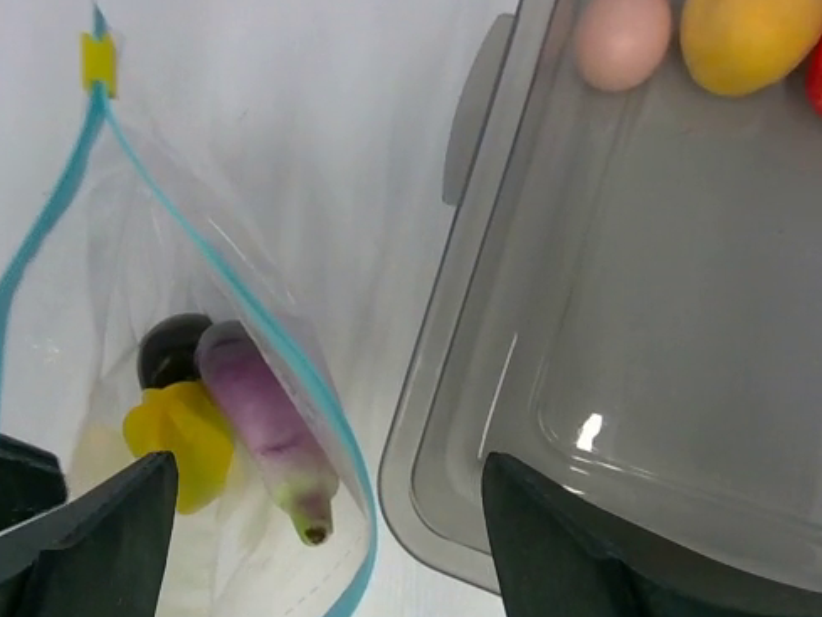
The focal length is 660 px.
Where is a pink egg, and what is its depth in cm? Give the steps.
Location: (624, 27)
Edge pixels: (591, 2), (656, 67)
Apparent span = √((656 − 591)² + (67 − 2)²) = 92 px
Actual span ≈ 4.7 cm
Depth = focal length × actual span ÷ apparent span = 660 × 4.7 ÷ 92 = 33.7 cm
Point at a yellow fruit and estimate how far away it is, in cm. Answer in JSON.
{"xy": [752, 24], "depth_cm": 29.6}
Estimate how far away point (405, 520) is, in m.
0.314
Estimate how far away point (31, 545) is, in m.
0.093
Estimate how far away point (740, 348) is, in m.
0.349
